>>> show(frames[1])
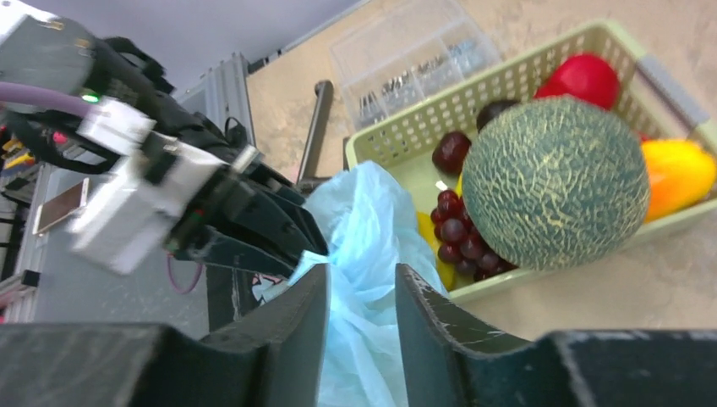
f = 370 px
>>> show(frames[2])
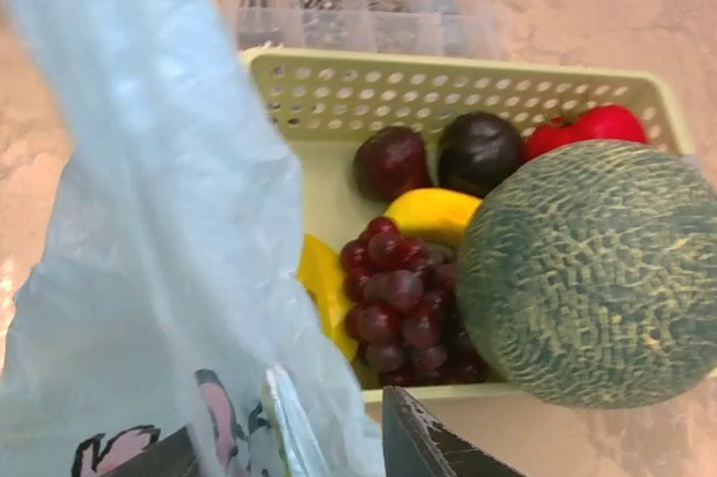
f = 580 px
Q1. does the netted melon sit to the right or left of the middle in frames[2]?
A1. Right

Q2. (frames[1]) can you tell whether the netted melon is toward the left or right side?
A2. Right

